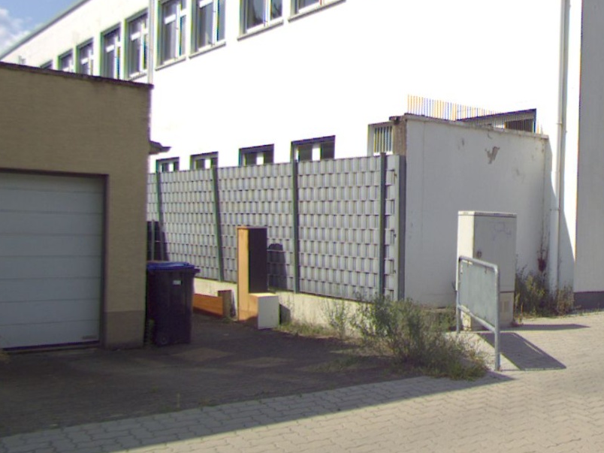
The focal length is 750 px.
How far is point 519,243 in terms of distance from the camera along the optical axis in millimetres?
11315

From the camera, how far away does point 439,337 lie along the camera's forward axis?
8199mm

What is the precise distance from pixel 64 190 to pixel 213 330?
299 cm

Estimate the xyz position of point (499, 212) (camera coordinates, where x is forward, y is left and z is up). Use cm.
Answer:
(1109, -301, 20)

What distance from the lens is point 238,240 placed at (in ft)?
42.3

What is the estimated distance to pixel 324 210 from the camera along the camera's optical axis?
1162 cm

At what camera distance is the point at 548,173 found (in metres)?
11.6

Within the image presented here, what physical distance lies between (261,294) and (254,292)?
0.35 metres

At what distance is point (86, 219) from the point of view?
33.6ft

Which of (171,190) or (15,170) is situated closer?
(15,170)

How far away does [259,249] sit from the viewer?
12.5m

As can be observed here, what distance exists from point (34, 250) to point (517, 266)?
5.98m

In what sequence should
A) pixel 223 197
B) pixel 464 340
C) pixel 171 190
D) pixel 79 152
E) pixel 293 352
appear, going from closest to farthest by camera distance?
pixel 464 340
pixel 293 352
pixel 79 152
pixel 223 197
pixel 171 190

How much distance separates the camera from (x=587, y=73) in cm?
1111

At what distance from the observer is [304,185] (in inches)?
475

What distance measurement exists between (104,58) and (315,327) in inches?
906

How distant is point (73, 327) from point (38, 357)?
829 millimetres

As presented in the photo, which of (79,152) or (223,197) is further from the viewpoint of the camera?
(223,197)

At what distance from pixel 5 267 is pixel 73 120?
187 centimetres

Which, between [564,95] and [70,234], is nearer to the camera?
[70,234]

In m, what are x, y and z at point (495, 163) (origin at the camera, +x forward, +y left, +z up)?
(11.02, -2.93, 0.93)

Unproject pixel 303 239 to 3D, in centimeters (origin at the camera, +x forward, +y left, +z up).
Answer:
(1215, -6, -20)

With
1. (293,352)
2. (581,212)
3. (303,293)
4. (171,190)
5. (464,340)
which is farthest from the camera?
(171,190)
